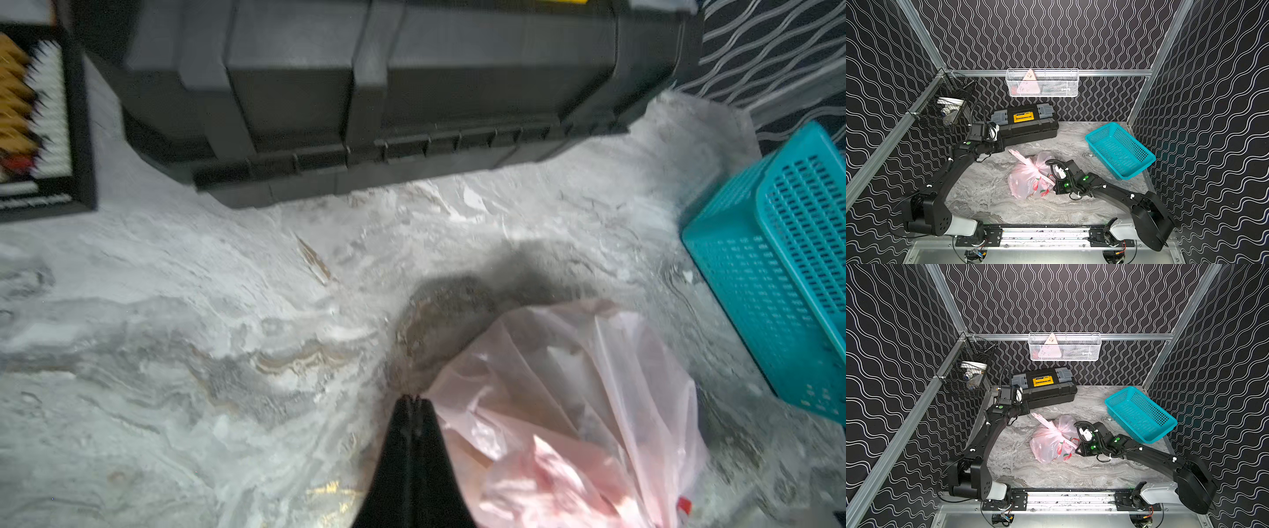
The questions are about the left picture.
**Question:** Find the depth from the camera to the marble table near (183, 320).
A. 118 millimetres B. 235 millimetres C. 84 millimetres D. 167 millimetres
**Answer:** B

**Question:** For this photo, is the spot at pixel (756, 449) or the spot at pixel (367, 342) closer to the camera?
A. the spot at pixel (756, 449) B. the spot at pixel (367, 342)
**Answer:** B

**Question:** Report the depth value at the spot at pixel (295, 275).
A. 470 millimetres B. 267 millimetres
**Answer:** B

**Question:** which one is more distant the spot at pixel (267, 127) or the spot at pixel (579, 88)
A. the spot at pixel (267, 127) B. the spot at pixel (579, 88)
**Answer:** B

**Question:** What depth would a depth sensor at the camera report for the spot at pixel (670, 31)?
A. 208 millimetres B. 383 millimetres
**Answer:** A

